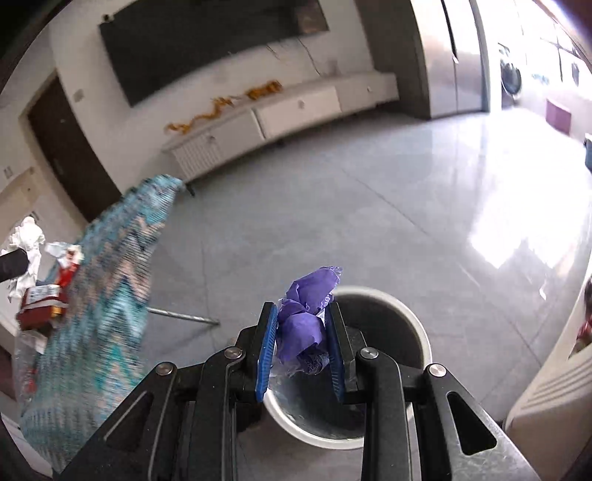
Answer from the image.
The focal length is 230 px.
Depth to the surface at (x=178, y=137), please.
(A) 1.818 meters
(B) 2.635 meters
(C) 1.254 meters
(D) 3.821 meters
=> C
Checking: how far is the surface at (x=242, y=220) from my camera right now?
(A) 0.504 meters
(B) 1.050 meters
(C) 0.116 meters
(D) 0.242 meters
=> B
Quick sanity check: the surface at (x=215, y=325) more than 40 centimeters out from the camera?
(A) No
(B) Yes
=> B
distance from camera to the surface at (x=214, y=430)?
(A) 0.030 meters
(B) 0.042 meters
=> B
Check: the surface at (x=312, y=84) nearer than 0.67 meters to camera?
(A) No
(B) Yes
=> A
